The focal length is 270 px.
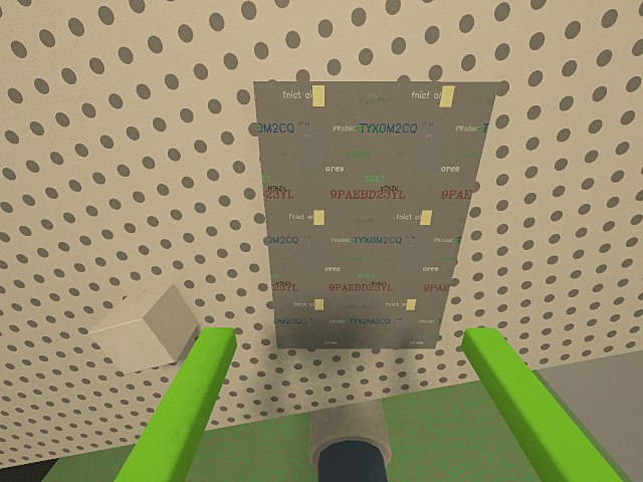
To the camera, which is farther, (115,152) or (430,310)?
(430,310)

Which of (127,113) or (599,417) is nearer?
(127,113)

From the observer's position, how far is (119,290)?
0.732 feet

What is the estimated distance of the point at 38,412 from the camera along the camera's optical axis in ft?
0.943

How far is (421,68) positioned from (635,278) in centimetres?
24.5

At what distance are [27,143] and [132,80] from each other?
0.086 m

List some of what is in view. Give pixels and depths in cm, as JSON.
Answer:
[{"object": "book", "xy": [367, 205], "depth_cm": 17.9}, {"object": "cube", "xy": [146, 329], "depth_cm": 18.5}]

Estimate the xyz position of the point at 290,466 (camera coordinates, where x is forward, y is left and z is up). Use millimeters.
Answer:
(541, 62, -453)

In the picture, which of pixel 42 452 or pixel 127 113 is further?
pixel 42 452

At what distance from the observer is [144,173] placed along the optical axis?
0.183 meters

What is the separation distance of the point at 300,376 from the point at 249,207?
17.6 centimetres

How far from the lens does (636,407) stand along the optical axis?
4.695ft

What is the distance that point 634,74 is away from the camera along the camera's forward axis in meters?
0.160

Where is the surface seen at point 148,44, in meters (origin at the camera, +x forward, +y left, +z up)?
(0.153, 0.099, 0.112)

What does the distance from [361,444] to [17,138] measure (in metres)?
0.375

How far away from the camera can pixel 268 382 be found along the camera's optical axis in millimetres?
269

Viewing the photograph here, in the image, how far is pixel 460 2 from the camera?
146 mm

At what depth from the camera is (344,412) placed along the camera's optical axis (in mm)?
293
